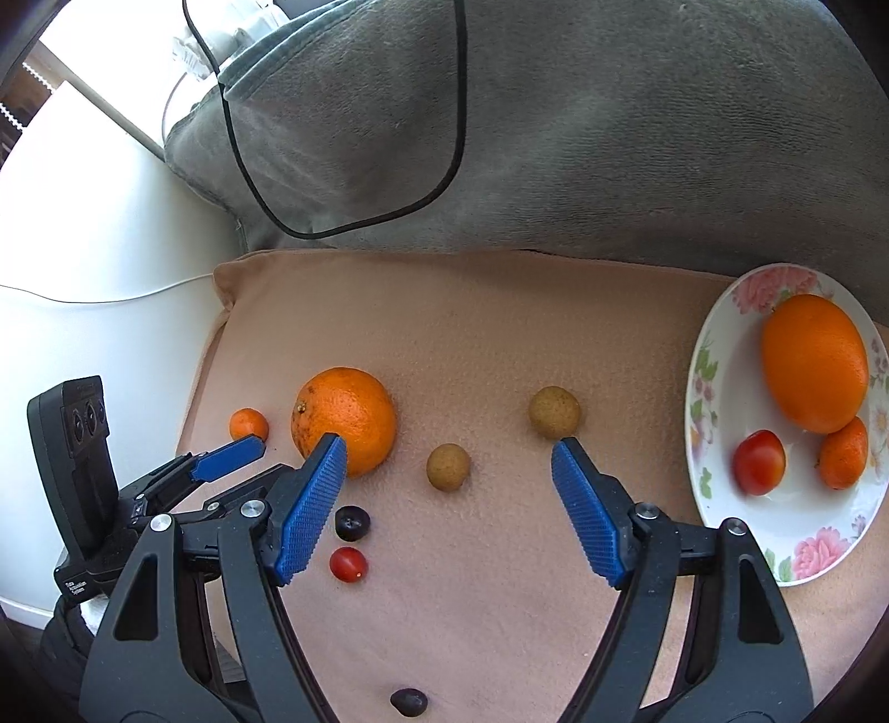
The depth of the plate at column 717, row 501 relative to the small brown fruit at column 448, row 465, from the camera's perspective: closer.
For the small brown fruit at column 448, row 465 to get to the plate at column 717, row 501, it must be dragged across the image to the right.
